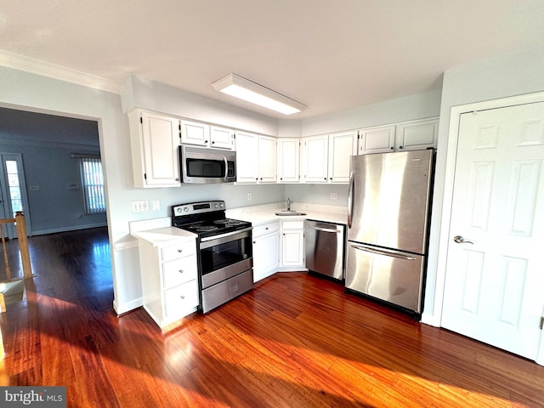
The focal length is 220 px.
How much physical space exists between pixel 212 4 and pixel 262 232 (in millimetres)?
2472

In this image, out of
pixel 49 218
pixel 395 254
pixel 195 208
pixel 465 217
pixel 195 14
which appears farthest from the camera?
pixel 49 218

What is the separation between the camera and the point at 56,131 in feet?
15.9

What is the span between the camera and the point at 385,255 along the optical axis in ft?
8.45

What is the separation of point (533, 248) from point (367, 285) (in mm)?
1476

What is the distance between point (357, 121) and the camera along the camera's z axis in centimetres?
318

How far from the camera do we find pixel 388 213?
251 centimetres

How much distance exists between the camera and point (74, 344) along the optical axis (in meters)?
2.04

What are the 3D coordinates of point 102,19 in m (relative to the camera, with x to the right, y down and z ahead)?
(-1.06, -1.15, 1.40)

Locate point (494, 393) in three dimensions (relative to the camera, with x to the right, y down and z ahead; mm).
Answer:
(1571, 1342, 1577)

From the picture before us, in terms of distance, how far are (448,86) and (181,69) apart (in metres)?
2.48

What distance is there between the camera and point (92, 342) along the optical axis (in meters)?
2.08

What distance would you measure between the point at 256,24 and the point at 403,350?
9.27 feet

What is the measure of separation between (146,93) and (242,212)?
203cm

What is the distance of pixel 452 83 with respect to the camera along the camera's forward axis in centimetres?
206

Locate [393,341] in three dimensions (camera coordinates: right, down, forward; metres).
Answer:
(1.15, 1.29, 2.10)

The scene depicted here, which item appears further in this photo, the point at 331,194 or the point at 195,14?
the point at 331,194

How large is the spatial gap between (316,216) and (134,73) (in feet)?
9.28

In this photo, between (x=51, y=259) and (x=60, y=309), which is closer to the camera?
(x=60, y=309)

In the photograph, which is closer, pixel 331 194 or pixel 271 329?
pixel 271 329

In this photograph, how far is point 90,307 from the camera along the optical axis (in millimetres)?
2643

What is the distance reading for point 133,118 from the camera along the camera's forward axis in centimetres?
235

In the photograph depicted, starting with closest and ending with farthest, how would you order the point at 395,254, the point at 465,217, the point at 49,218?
the point at 465,217 → the point at 395,254 → the point at 49,218
